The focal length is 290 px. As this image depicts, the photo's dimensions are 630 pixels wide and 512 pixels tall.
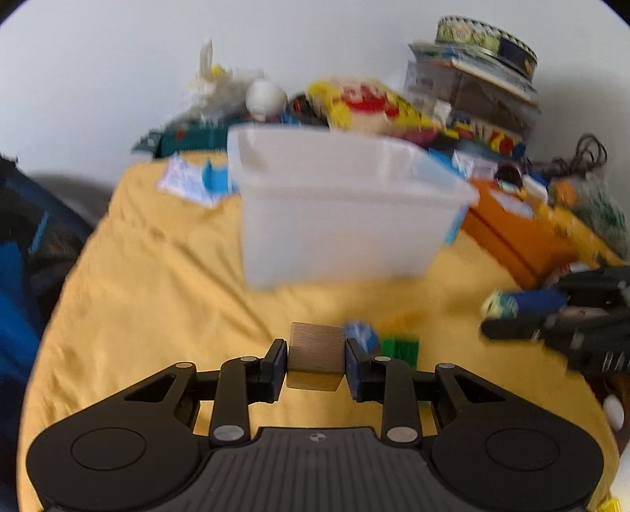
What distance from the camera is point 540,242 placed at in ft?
1.17

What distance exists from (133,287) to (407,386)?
294mm

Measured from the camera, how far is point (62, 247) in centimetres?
57.4

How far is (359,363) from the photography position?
112mm

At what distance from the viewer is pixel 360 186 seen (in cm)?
23.9

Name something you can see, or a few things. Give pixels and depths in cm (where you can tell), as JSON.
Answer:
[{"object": "blue disc", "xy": [360, 335]}, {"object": "green brick", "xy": [399, 347], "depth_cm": 25.6}, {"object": "white bin", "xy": [342, 221], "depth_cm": 27.4}, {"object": "yellow cloth", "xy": [157, 295], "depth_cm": 27.4}, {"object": "brown wooden cube", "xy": [315, 349], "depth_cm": 14.2}]

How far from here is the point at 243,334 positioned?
26.2 centimetres

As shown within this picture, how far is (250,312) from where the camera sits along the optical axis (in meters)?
0.29

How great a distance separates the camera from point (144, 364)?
221mm

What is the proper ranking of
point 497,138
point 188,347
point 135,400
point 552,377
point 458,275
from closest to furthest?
point 135,400 → point 188,347 → point 552,377 → point 458,275 → point 497,138

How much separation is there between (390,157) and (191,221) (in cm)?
30.6

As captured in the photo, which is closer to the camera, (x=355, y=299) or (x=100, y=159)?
(x=355, y=299)

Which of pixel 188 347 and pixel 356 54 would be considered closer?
pixel 188 347

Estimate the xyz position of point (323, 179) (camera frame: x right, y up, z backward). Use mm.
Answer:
(8, 82, -231)

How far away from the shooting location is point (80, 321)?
229 mm

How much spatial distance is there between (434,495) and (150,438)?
6.1 centimetres

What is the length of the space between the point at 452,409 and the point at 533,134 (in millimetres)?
820

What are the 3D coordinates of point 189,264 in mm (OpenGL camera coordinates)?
(-139, 17, -307)
